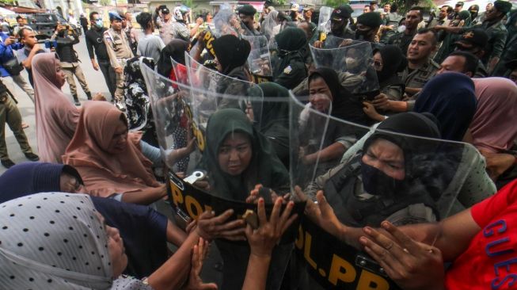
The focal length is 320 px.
Distance of the face mask at (379, 182) from the lens? A rough figure will do. Write numbers in words.
=> one hundred seven centimetres
Work out how far the uniformed officer at (117, 54) is from the woman wearing hijab at (452, 129). A rough figure will do. Write numbers in words.
=> four hundred seventy-five centimetres
